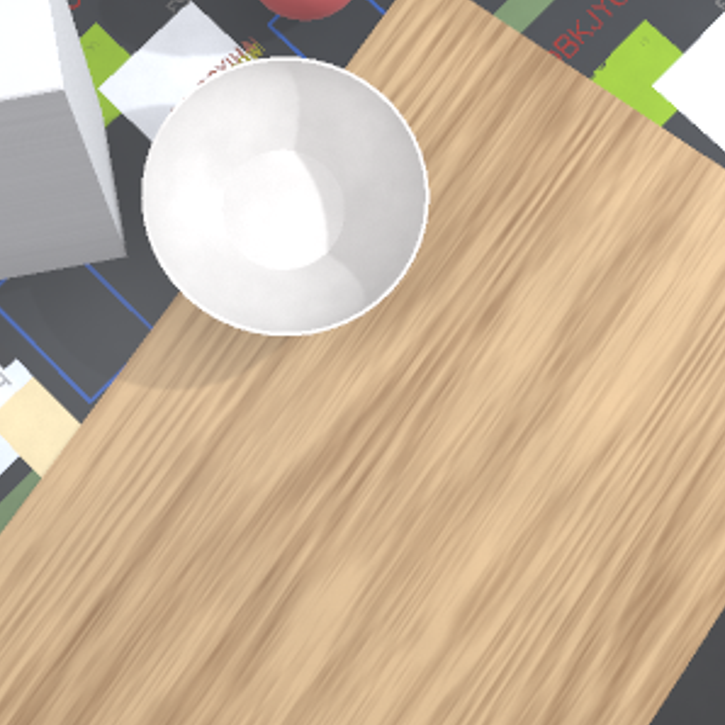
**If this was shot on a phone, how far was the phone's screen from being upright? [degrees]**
82°

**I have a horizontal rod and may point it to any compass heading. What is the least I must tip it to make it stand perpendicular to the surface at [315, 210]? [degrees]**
90°

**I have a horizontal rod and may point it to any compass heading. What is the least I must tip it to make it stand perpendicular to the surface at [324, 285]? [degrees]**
54°

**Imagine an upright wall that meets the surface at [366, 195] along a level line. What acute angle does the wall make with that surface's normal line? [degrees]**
35°

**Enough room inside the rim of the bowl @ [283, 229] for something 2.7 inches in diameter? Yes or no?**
yes

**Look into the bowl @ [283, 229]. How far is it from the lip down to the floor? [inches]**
1.2 inches

